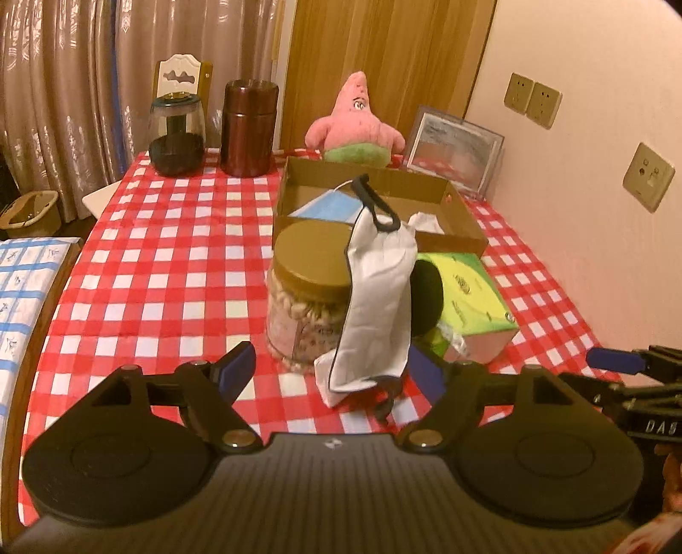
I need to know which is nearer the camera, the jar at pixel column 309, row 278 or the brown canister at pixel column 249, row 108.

The jar.

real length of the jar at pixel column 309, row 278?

Around 159 millimeters.

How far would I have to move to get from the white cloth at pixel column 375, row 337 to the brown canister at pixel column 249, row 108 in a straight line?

Around 491 millimeters.

